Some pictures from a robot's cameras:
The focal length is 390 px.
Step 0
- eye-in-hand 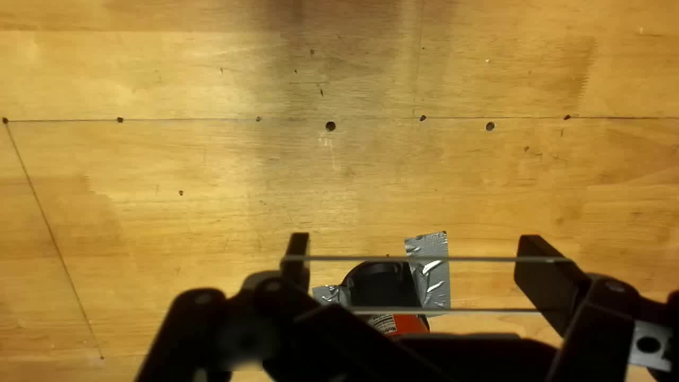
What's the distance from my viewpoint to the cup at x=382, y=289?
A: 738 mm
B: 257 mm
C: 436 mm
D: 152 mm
C: 436 mm
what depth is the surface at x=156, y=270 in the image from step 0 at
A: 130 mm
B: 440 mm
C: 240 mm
B: 440 mm
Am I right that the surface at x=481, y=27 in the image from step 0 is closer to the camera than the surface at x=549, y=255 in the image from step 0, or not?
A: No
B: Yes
A: No
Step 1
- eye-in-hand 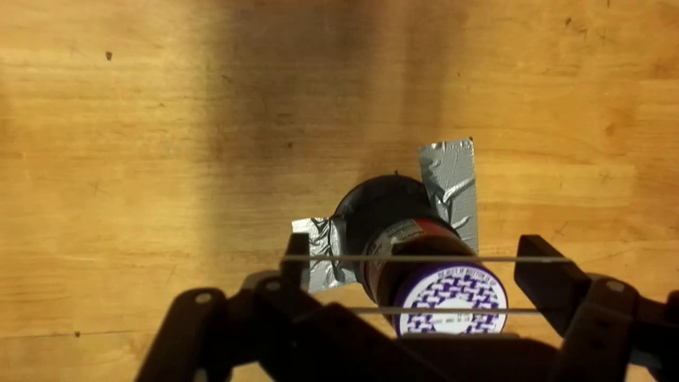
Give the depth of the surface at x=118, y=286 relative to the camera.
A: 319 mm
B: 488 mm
A: 319 mm
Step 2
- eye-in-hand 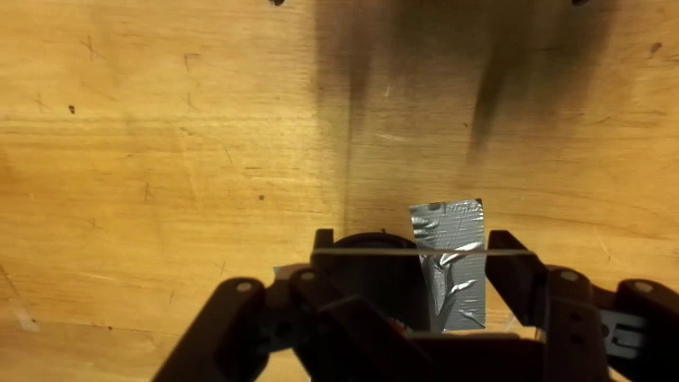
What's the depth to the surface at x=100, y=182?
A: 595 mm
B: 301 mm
B: 301 mm
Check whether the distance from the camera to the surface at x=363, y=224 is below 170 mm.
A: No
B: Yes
A: No
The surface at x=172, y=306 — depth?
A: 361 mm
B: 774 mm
A: 361 mm
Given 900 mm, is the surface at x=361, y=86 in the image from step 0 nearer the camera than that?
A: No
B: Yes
B: Yes
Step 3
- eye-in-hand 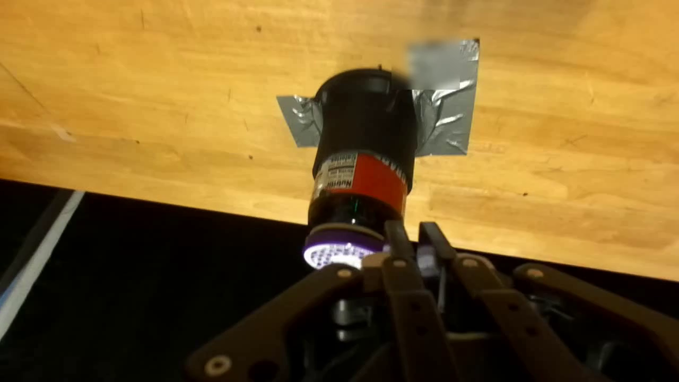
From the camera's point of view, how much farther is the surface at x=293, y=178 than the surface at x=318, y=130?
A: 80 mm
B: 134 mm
A: 80 mm
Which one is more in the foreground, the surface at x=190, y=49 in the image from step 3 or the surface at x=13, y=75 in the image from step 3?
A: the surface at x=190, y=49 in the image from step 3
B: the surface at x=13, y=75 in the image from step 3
A: the surface at x=190, y=49 in the image from step 3
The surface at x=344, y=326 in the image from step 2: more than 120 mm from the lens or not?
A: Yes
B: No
B: No
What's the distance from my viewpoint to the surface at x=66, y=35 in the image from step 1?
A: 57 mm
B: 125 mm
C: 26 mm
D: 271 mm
D: 271 mm
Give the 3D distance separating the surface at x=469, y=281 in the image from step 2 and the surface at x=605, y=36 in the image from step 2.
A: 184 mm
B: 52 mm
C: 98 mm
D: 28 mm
A: 184 mm
